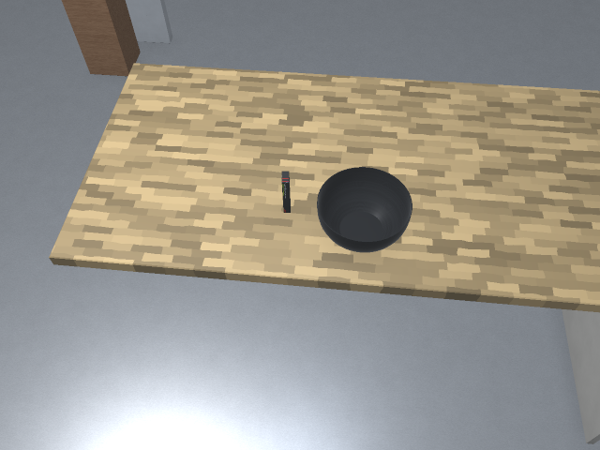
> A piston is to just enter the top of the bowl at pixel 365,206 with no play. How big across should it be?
7 in
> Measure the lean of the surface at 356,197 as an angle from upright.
44 degrees
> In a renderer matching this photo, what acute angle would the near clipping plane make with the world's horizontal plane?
36 degrees
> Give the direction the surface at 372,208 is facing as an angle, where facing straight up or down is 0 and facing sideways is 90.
35 degrees
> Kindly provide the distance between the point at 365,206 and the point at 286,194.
7 in
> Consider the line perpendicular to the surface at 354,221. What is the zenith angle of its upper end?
0 degrees
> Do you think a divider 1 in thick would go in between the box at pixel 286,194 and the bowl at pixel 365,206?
yep
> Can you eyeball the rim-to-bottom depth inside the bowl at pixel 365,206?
3 in
